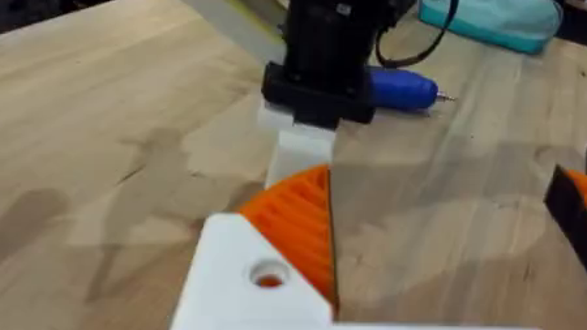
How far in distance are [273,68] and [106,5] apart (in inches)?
21.51

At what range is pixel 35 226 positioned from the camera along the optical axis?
0.369 metres

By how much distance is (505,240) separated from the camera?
1.319ft

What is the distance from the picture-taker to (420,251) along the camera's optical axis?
384 millimetres

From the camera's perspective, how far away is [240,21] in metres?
0.283

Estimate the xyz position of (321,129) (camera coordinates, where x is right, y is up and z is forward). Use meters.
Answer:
(0.017, 0.021, 0.284)

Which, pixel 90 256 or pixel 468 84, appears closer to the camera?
pixel 90 256

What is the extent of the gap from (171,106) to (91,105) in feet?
0.256

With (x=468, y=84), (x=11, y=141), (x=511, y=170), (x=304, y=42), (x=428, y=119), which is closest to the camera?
(x=304, y=42)

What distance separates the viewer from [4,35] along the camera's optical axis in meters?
0.611

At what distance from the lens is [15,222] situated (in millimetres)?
370

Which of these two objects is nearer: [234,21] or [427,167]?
[234,21]

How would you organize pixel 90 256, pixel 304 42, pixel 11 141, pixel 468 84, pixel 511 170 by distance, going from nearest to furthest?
pixel 304 42, pixel 90 256, pixel 11 141, pixel 511 170, pixel 468 84

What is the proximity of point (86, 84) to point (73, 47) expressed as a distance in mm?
96

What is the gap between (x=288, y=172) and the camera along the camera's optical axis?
30.3 cm

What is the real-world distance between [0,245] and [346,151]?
30.1 cm

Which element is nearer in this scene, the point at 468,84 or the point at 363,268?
the point at 363,268

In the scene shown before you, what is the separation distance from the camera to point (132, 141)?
464 millimetres

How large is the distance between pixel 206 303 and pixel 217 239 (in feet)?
0.069

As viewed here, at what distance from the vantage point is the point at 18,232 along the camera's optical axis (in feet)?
1.188

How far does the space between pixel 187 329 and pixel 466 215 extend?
374mm

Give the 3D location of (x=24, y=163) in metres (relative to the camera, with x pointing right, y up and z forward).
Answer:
(-0.228, 0.001, 0.424)

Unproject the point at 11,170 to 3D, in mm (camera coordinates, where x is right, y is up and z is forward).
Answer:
(-234, -4, 416)
